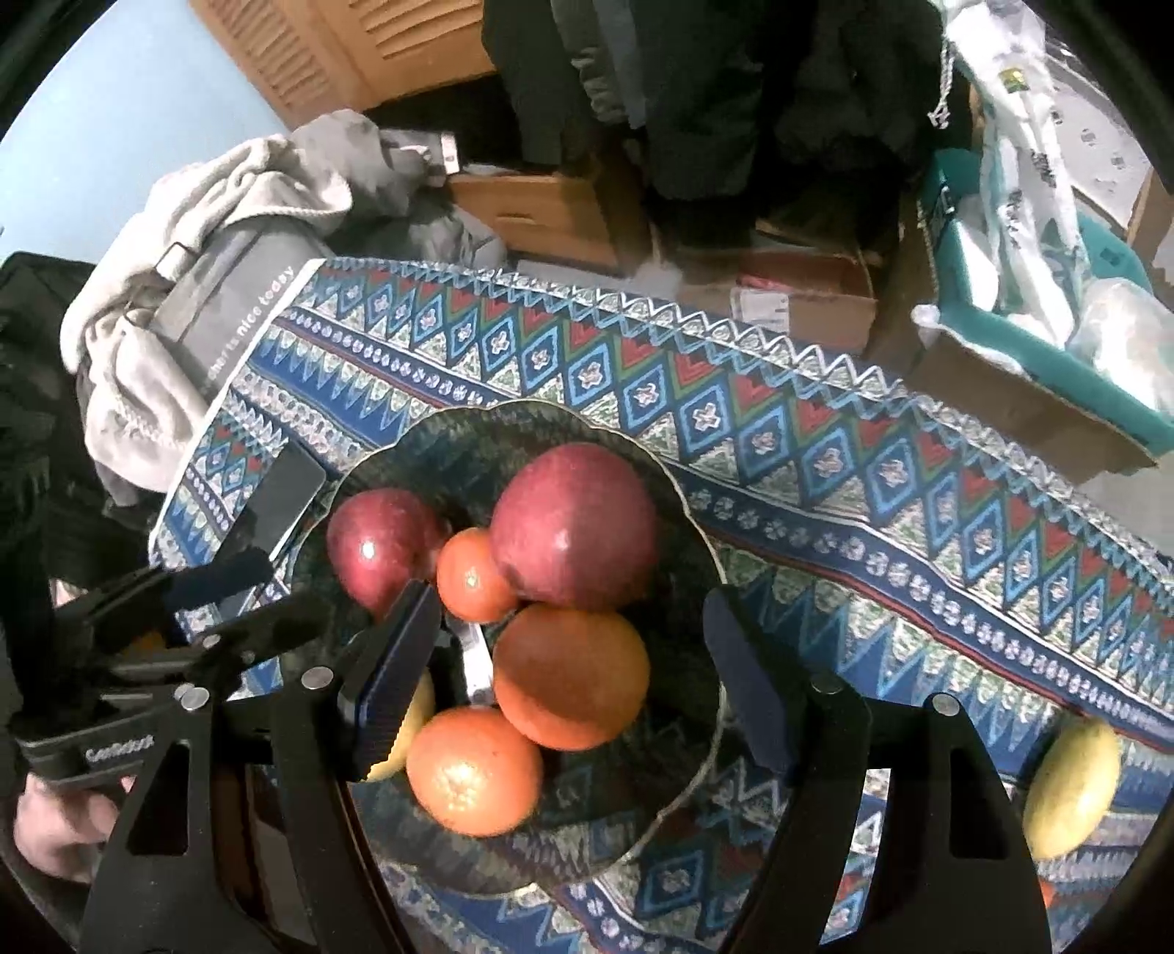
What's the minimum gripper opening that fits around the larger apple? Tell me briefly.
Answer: Probably around 0.066 m.
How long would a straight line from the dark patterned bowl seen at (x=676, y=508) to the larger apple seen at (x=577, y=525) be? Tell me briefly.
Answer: 0.042 m
